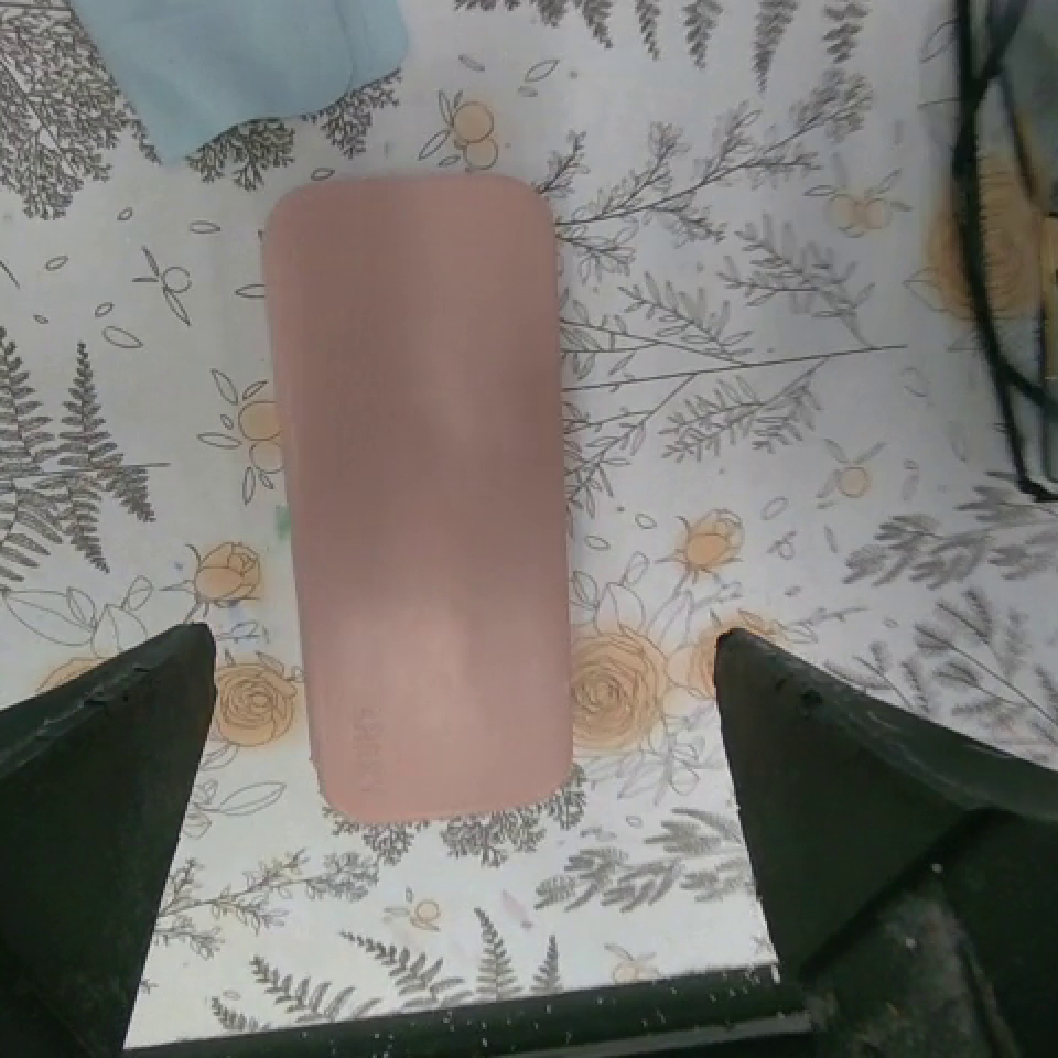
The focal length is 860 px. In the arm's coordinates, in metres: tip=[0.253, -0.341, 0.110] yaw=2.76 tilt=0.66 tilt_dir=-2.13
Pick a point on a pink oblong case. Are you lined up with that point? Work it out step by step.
Pink oblong case: at (411, 287)
Where the gripper would land if it went straight down: (425, 557)
Error right in the picture ≈ -0.004 m
Error up in the picture ≈ 0.064 m
Picture right, in the arm's axes = (cos(yaw), sin(yaw)) = (cos(2.76), sin(2.76)) = (-0.928, 0.372)
Picture up, in the arm's axes = (-sin(yaw), cos(yaw)) = (-0.372, -0.928)
Move = error right * picture right + error up * picture up = -0.004 * (-0.928, 0.372) + 0.064 * (-0.372, -0.928) = (-0.020, -0.061) m
New position = tip + move = (0.253, -0.341) + (-0.020, -0.061) = (0.233, -0.402) m
Distance to move = sqrt((-0.020)^2 + (-0.061)^2) = 0.064 m
Lined up (within 0.02 m)? 0.064 >= 0.02, so no
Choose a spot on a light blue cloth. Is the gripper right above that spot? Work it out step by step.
Light blue cloth: at (199, 67)
Where the gripper would land if it went straight down: (425, 557)
Error right in the picture ≈ -0.054 m
Error up in the picture ≈ 0.117 m
Picture right, in the arm's axes = (cos(yaw), sin(yaw)) = (cos(2.76), sin(2.76)) = (-0.928, 0.372)
Picture up, in the arm's axes = (-sin(yaw), cos(yaw)) = (-0.372, -0.928)
Move = error right * picture right + error up * picture up = -0.054 * (-0.928, 0.372) + 0.117 * (-0.372, -0.928) = (0.007, -0.129) m
New position = tip + move = (0.253, -0.341) + (0.007, -0.129) = (0.260, -0.470) m
Distance to move = sqrt(0.007^2 + (-0.129)^2) = 0.129 m
Lined up (within 0.02 m)? 0.129 >= 0.02, so no
